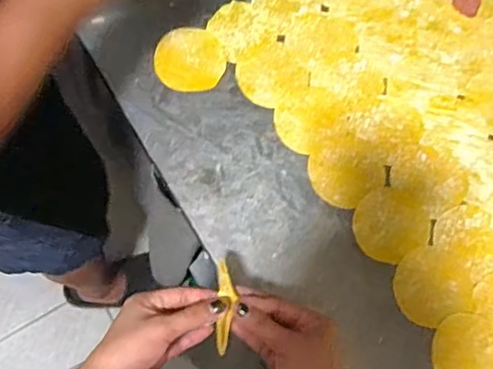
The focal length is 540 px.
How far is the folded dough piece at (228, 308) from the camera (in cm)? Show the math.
Edge pixels: (224, 261), (222, 356)
Actual size ≈ 8.1 cm
Size in pixels = √((224 - 222)² + (356 - 261)²) = 95 px
Distance from the camera = focal length · actual size / size in pixels = 540 · 8.1 / 95 = 46.0 cm
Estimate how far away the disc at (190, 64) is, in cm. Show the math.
Edge pixels: (152, 61), (228, 61)
Actual size ≈ 8.9 cm
Size in pixels = 228 - 152 = 76 px
Distance from the camera = focal length · actual size / size in pixels = 540 · 8.9 / 76 = 63.2 cm
